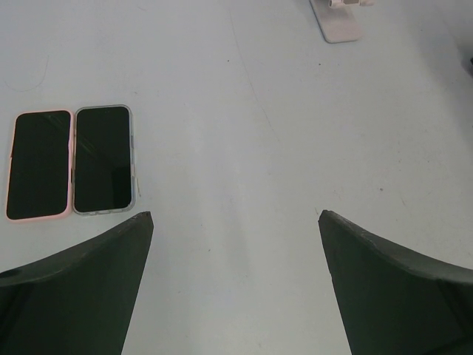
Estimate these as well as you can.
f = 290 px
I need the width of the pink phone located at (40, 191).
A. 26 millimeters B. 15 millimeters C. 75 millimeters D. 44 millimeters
C

